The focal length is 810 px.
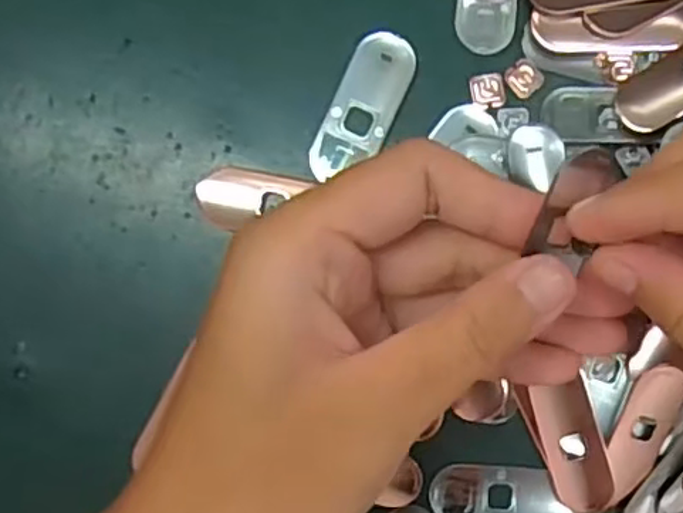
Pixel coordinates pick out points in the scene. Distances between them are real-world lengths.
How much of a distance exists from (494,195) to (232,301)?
0.207 feet

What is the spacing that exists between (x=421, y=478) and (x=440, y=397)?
8.0 centimetres

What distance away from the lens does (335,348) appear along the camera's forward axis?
0.18 meters

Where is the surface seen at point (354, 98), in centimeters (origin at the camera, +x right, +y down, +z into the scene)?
(0.6, -4.8, 25.9)

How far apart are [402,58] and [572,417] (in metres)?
0.12

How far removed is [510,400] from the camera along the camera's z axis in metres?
0.25

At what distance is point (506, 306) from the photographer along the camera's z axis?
0.18 m

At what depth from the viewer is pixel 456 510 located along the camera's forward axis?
0.813ft

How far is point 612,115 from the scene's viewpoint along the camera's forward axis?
0.805 feet

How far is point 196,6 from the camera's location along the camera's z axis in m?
0.70

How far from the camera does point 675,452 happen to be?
0.782ft

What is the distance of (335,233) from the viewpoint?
182 mm

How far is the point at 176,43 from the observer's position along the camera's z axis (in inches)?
27.32

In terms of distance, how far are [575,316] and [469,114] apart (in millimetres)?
81

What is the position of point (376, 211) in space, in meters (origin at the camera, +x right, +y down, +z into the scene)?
(0.009, -0.010, 0.186)

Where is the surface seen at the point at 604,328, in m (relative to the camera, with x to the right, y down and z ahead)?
(0.069, 0.019, 0.202)
